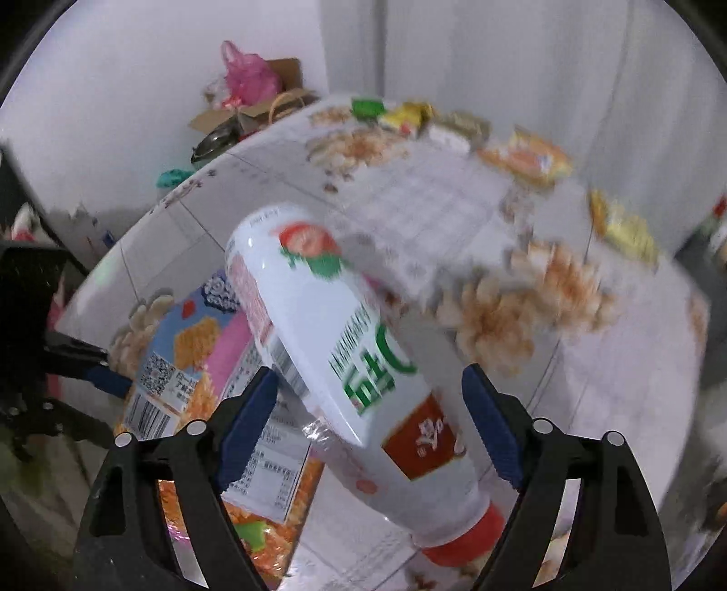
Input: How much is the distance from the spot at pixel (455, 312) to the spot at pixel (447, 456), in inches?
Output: Roughly 3.6 inches
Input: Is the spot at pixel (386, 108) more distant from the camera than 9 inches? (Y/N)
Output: Y
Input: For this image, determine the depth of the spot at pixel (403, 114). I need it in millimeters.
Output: Roughly 291 millimeters
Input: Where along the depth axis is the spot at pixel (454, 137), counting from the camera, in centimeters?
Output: Roughly 26.5 centimeters
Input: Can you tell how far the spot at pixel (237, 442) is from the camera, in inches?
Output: Roughly 2.7 inches
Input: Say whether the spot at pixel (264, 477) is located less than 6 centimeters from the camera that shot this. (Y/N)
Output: N
